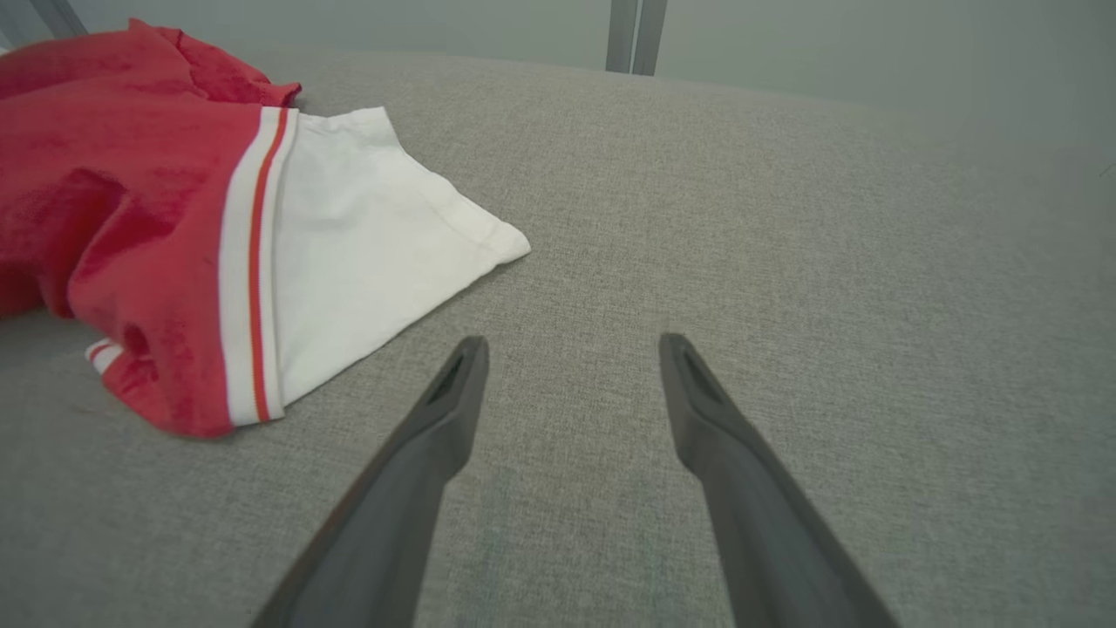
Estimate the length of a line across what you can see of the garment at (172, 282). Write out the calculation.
Actual span ~ 14.9 cm
Endpoints: (103, 379), (296, 109)
Apparent span = sqrt((296 - 103)**2 + (379 - 109)**2) = 332 px
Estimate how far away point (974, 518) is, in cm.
14.5
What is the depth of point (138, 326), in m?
0.143
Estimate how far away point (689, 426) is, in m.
0.082
